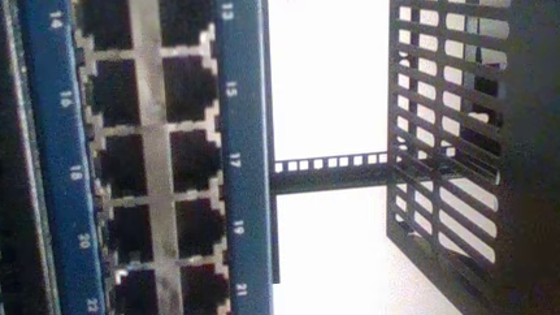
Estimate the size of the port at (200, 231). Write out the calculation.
Physical span ~ 1.2 cm
Endpoints: (198, 199), (202, 254)
Apparent span = sqrt((202 - 198)**2 + (254 - 199)**2) = 55 px
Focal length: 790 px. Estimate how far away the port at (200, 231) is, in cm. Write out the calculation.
Depth = focal length * physical span / apparent span = 790 * 1.2 / 55 = 17.2 cm
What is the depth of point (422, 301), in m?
4.330
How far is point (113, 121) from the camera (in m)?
0.156
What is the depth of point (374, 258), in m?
4.186
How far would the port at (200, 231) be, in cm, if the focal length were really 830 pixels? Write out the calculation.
Depth = focal length * physical span / apparent span = 830 * 1.2 / 55 = 18.1 cm
